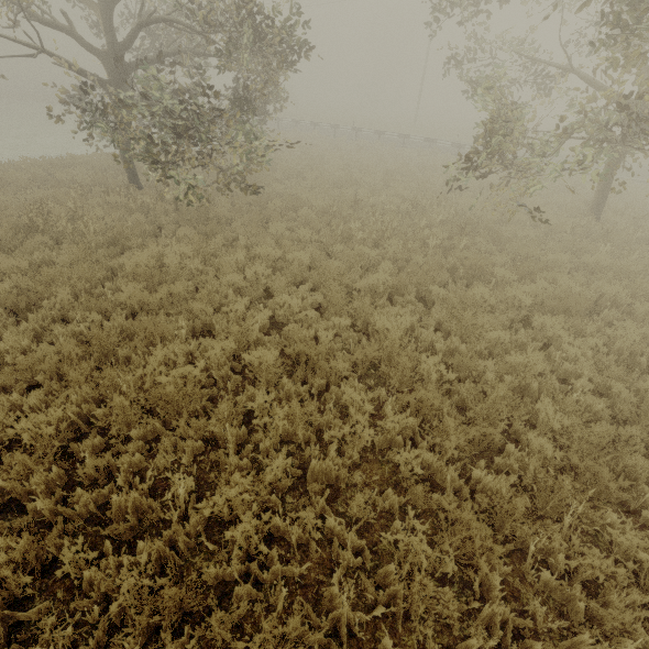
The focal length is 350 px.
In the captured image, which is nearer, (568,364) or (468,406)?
(468,406)

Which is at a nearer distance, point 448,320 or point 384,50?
point 448,320

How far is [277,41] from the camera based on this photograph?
822 centimetres

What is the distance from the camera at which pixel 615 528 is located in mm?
3879

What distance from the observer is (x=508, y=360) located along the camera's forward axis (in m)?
5.67

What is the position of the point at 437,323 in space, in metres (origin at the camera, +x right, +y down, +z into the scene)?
(2.21, -0.02, 6.96)

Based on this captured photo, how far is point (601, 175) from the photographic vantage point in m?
7.36

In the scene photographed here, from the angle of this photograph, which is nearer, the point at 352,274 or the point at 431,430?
the point at 431,430

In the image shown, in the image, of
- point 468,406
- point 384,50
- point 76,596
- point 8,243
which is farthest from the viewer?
point 384,50

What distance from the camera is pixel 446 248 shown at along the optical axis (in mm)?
10168

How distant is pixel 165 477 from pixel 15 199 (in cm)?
1210

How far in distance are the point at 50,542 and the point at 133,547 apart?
722 millimetres

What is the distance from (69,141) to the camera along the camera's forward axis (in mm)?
23736

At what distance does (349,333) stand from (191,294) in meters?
3.38

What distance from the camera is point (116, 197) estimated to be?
35.6 feet

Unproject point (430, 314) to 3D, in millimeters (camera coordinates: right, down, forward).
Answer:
(2222, -229, 7416)

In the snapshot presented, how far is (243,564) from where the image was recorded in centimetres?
349

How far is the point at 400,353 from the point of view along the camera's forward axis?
232 inches

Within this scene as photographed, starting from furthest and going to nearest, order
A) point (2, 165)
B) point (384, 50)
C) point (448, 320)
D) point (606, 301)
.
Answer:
point (384, 50), point (2, 165), point (606, 301), point (448, 320)

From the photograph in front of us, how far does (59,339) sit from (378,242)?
7.50 metres

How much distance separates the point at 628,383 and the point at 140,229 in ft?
35.6

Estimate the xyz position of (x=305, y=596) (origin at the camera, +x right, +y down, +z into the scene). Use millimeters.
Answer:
(-180, 2512, 3318)

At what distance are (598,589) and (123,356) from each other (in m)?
6.36
